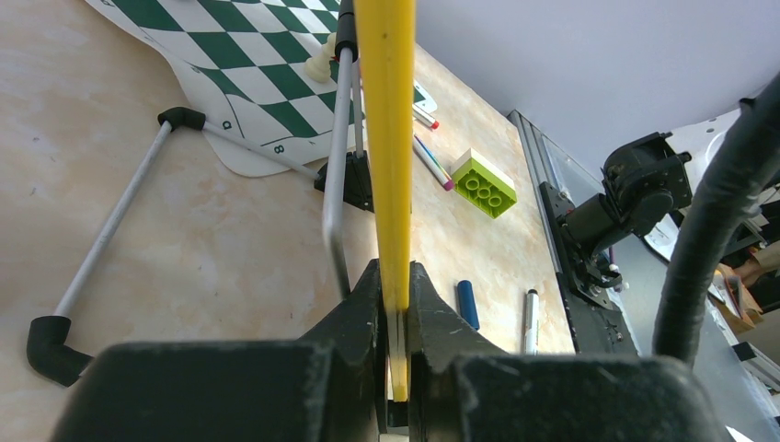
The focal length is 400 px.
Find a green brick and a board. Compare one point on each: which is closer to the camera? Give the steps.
Green brick: at (483, 186), depth ≈ 40.2 cm
Board: at (236, 45), depth ≈ 31.1 cm
Depths: 31.1 < 40.2
Closer: board
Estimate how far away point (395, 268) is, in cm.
8.6
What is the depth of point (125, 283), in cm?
16.7
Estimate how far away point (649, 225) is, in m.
0.436
